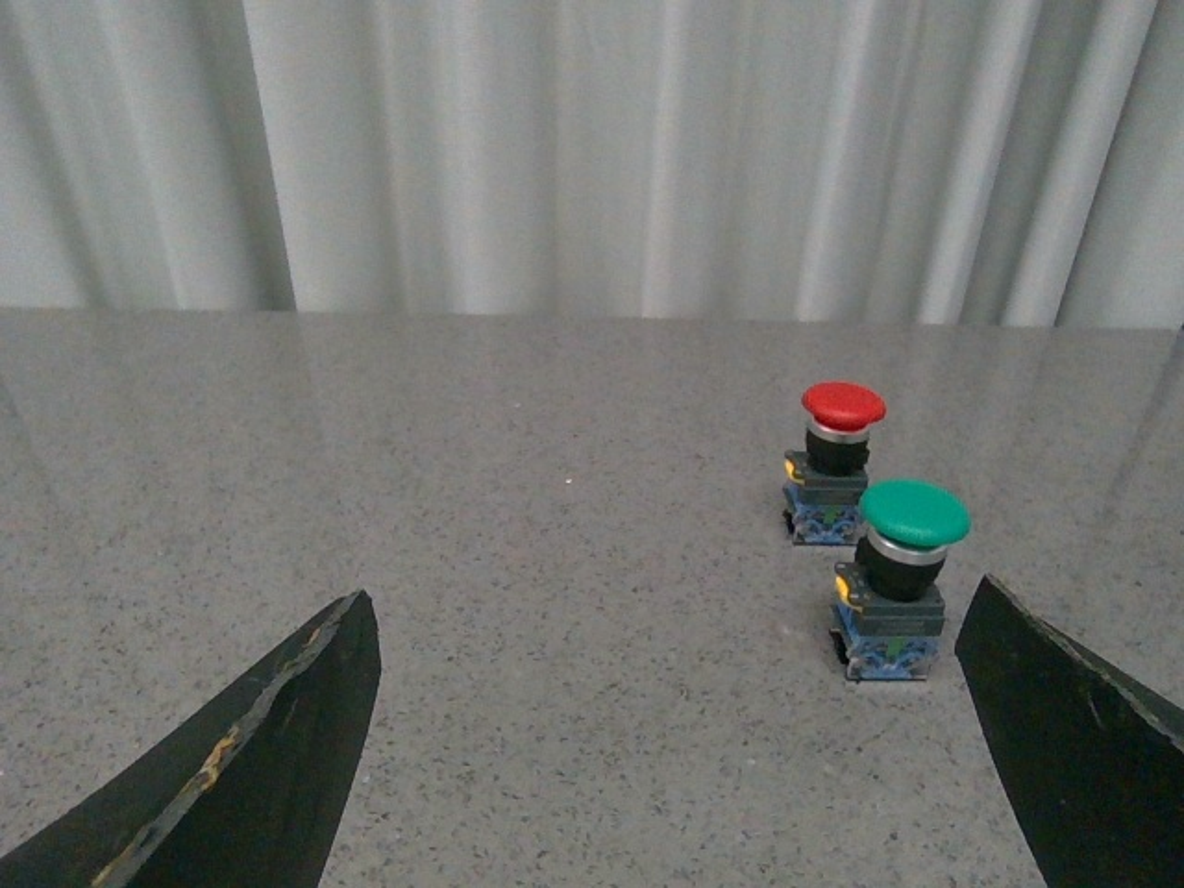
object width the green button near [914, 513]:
3.5 cm.
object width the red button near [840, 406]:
3.6 cm.
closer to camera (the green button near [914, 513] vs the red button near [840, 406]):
The green button.
